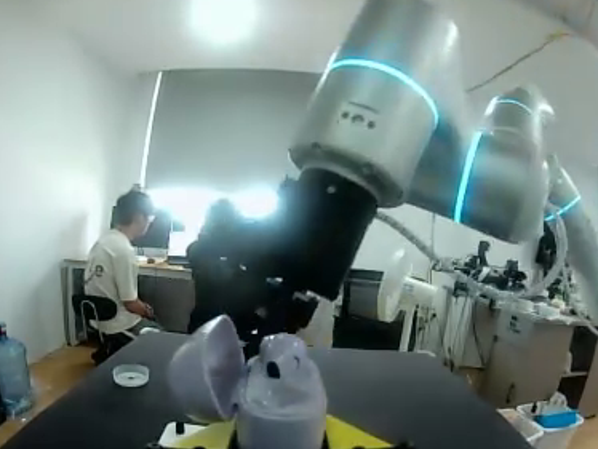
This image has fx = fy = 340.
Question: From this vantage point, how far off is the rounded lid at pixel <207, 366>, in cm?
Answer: About 8.7 cm.

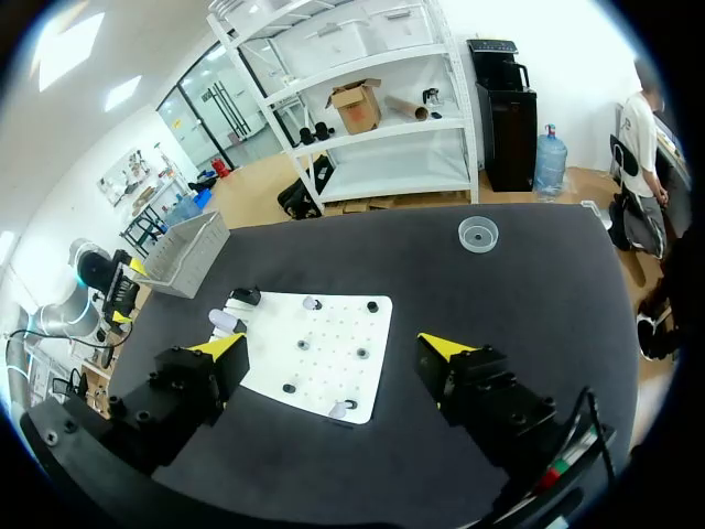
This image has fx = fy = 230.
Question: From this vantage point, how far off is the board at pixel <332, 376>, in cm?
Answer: About 24.6 cm.

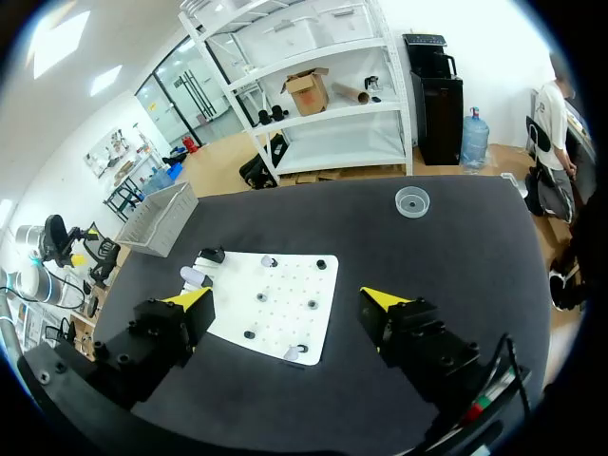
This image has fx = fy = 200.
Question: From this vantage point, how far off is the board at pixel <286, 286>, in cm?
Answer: About 28.5 cm.

